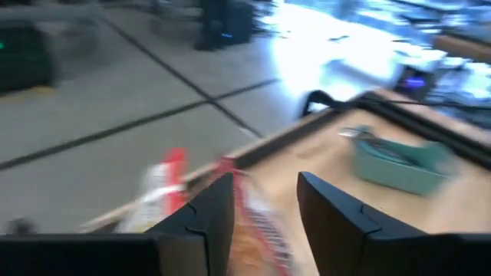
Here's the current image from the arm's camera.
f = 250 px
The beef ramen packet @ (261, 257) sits 8.9 cm from the gripper's fingertips.
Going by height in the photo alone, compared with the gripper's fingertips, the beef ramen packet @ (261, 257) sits lower.
